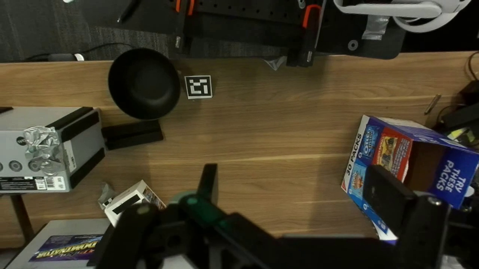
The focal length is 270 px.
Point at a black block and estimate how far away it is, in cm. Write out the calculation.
Location: (133, 135)
Edge pixels: (105, 139), (161, 128)
Size in the image = √((161 − 105)² + (139 − 128)²) = 57 px
Real size ≈ 15.8 cm
Distance = focal length × real size ÷ size in the image = 270 × 15.8 ÷ 57 = 74.8 cm
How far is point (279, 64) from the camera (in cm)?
71.9
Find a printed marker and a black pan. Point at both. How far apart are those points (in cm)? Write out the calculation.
Printed marker: at (199, 87), depth ≈ 71.8 cm
Black pan: at (144, 84), depth ≈ 72.0 cm
Offset across the image ≈ 14.5 cm
Depth offset = 72.0 − 71.8 = 0.2 cm
Total distance = √(offset across the image² + depth offset²) = √(14.5² + 0.2²) = 14.5 cm
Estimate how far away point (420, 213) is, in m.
0.102
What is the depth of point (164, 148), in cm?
79.2
